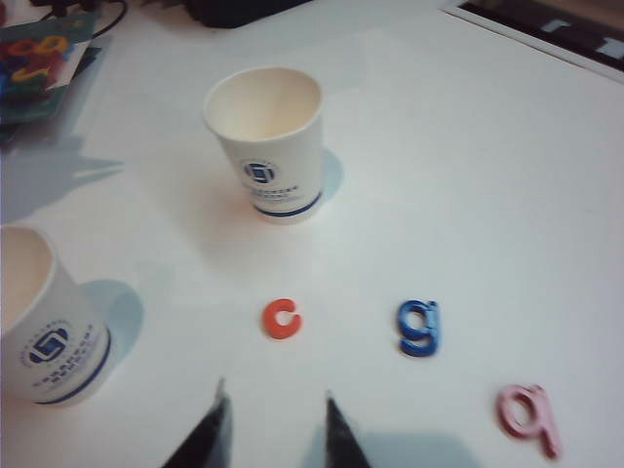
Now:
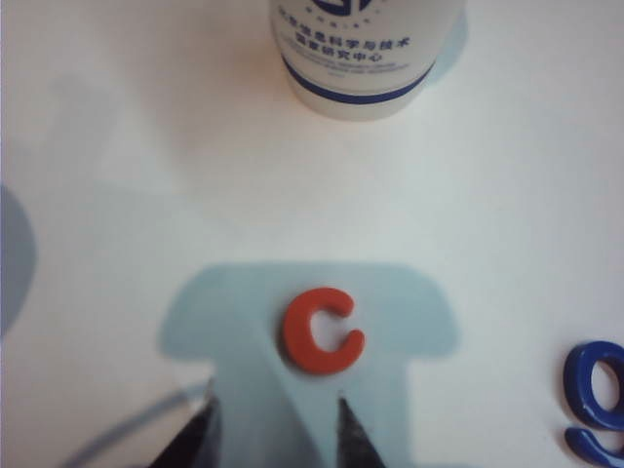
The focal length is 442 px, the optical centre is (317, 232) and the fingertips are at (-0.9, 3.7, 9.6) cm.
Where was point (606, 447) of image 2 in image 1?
[419, 346]
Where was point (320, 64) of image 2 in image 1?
[266, 202]
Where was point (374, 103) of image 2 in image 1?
[297, 214]
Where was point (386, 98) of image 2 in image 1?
[301, 211]
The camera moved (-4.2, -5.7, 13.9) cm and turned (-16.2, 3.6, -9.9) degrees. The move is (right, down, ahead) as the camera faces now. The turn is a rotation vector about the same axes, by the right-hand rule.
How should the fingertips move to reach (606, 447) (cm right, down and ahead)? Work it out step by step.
Same point in image 1: (419, 346)
Lens distortion: small
Without the rotation = (419, 346) rotated by (16.2, -3.6, 9.9) degrees = (377, 231)
Shift in x = 377 - 606 = -229 px
Pixels from centre = 377 - 317 = 60 px
Depth = (focal length × move right - pixels from centre × move ahead) / shift = (442 × (-4.2) - 60 × 13.9) / (-229) = (-1856.4 - 834) / (-229) = -2690.4 / (-229) = 11.7 cm
Right of the camera = (x - centre x) × depth / focal length = (606 - 317) × 11.7 / 442 = 7.6 cm
Down from the camera = (y - centre y) × depth / focal length = (447 - 232) × 11.7 / 442 = 5.7 cm
From the fingertips = (right, down, depth) - fingertips = (7.6, 5.7, 11.7) - (-0.9, 3.7, 9.6) = (8.5, 2.0, 2.1) cm
Between the fingers? no
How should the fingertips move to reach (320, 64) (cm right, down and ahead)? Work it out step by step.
Same point in image 1: (266, 202)
Lens distortion: small
Without the rotation = (266, 202) rotated by (16.2, -3.6, 9.9) degrees = (251, 58)
Shift in x = 251 - 320 = -69 px
Pixels from centre = 251 - 317 = -66 px
Depth = (focal length × move right - pixels from centre × move ahead) / shift = (442 × (-4.2) - (-66) × 13.9) / (-69) = (-1856.4 - (-917.4)) / (-69) = -939 / (-69) = 13.6 cm
Right of the camera = (x - centre x) × depth / focal length = (320 - 317) × 13.6 / 442 = 0.1 cm
Down from the camera = (y - centre y) × depth / focal length = (64 - 232) × 13.6 / 442 = -5.2 cm
From the fingertips = (right, down, depth) - fingertips = (0.1, -5.2, 13.6) - (-0.9, 3.7, 9.6) = (1.0, -8.9, 4.0) cm
Between the fingers? no
